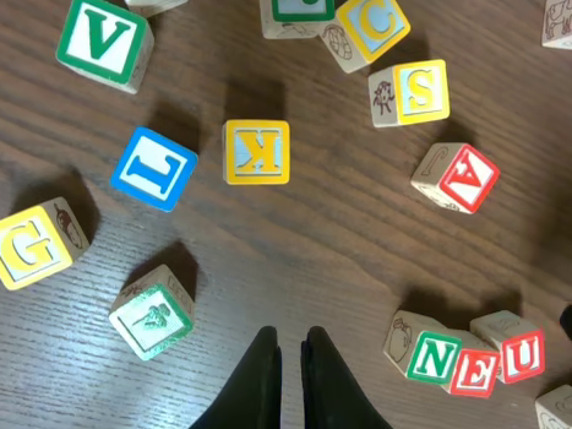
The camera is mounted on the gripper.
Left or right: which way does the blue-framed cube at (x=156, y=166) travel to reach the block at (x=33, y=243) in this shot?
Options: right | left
left
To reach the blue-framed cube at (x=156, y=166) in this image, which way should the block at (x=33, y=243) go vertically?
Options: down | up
up
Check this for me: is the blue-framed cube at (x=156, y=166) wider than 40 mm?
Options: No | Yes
No
